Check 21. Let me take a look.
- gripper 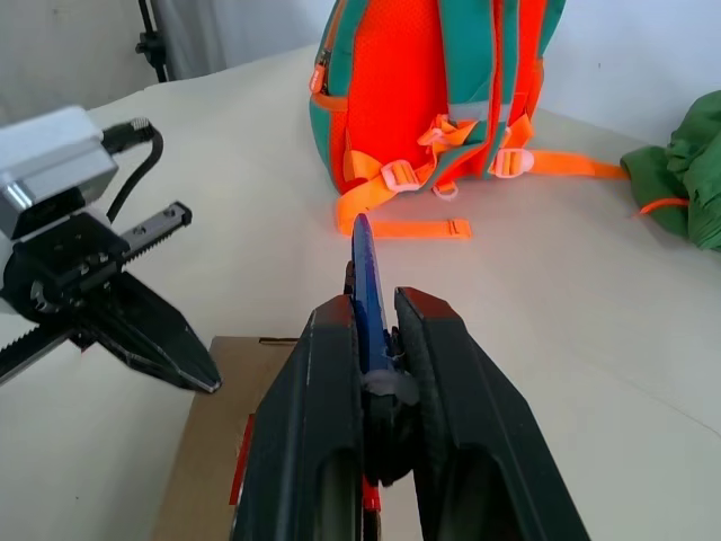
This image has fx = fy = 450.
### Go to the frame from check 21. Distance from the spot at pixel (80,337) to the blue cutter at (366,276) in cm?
The distance is about 17.3 cm.

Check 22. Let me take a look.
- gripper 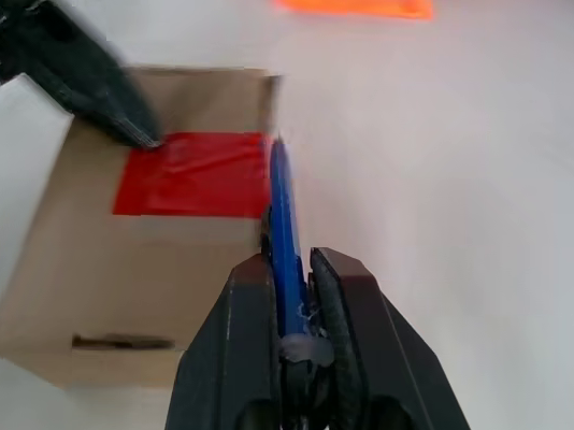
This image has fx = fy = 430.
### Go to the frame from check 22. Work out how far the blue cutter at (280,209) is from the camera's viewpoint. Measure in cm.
10.6 cm, roughly.

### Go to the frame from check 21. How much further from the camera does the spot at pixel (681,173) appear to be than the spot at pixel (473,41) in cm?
Close to 7.6 cm.

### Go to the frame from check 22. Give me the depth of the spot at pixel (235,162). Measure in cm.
It's 17.5 cm away.

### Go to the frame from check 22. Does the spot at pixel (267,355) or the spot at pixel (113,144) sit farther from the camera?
The spot at pixel (113,144), I'd say.

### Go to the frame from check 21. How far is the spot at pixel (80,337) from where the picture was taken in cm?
I'd estimate 20.7 cm.

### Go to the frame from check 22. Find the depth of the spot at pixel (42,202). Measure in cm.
Its depth is about 16.1 cm.

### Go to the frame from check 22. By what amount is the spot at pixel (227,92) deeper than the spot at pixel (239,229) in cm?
I'd say 4.2 cm.

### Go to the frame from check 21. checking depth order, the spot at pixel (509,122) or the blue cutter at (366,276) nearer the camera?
The blue cutter at (366,276), it seems.

